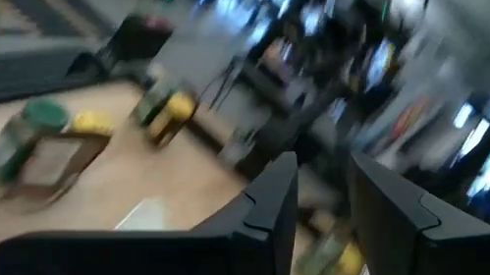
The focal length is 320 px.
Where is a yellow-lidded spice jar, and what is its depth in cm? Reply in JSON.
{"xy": [175, 115], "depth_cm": 60.5}
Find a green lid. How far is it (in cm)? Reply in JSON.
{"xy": [44, 112], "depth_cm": 35.8}
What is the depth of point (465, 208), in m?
1.784
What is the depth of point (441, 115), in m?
3.952
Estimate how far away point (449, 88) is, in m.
3.954
